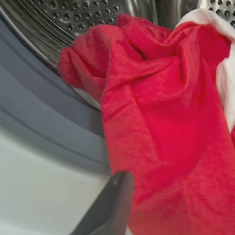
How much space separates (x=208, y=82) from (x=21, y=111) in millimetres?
97

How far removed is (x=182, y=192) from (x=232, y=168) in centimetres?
2.7

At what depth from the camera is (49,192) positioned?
191 millimetres

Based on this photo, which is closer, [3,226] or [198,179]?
[198,179]

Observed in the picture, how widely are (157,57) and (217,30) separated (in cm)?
4.4

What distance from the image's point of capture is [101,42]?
0.624ft

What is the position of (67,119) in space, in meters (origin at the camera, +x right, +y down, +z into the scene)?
(-0.026, 0.001, 0.172)

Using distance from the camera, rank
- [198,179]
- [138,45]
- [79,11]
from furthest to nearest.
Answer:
[79,11]
[138,45]
[198,179]

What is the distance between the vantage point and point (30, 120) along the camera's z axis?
0.16 meters

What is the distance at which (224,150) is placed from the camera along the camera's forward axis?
0.14 meters

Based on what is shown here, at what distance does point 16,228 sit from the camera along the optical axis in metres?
0.20

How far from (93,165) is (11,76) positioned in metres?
0.06

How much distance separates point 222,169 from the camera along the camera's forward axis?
0.445 feet

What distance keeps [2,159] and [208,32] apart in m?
0.14

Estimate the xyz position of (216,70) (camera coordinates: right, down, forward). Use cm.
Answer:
(5.8, -2.8, 17.1)

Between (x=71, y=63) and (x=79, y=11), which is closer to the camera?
(x=71, y=63)

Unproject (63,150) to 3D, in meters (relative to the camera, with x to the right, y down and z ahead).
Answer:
(-0.028, 0.018, 0.173)

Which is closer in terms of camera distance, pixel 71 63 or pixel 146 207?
pixel 146 207

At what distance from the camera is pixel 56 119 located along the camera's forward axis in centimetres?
17.0

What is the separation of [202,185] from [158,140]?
0.114 feet

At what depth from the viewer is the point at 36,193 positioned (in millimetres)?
190

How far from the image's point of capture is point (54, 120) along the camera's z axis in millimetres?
169

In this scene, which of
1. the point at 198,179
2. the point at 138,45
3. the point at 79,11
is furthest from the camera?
the point at 79,11
